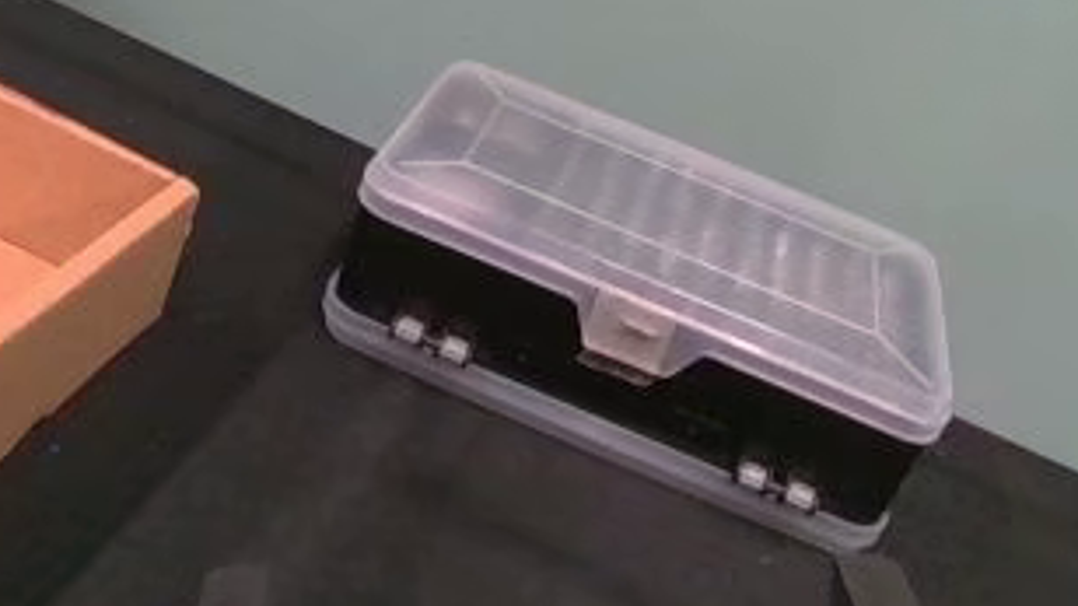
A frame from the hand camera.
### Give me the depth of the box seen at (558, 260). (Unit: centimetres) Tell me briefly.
About 34.0 centimetres from the camera.

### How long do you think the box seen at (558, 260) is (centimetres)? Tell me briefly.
About 15.1 centimetres, I think.

